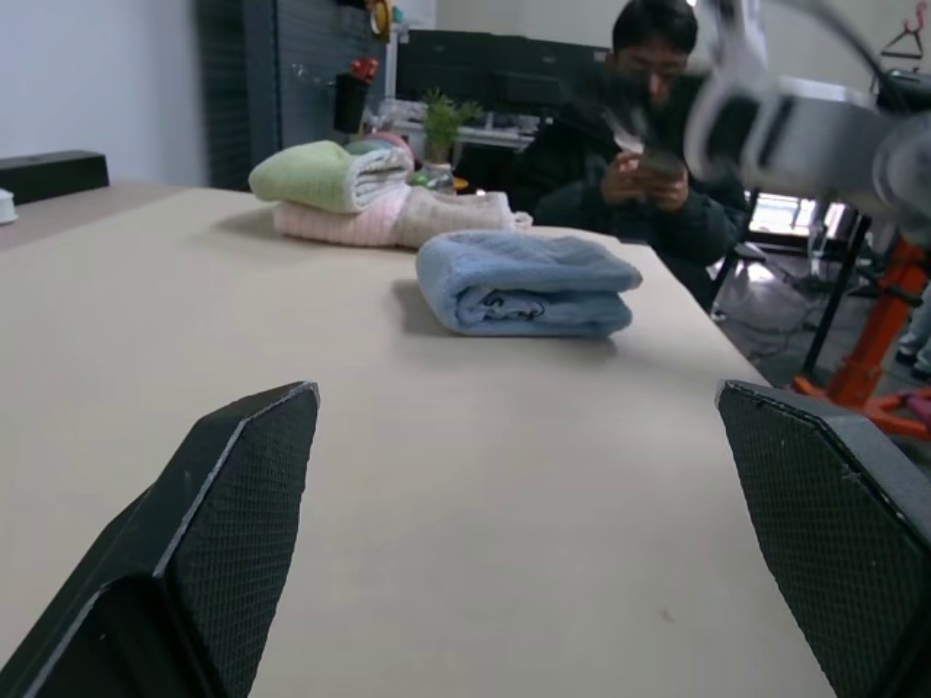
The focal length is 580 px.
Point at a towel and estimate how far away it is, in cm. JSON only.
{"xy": [489, 282], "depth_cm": 39.7}
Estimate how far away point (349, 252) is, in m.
0.56
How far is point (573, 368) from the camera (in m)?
0.37
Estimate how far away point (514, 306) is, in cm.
40.6
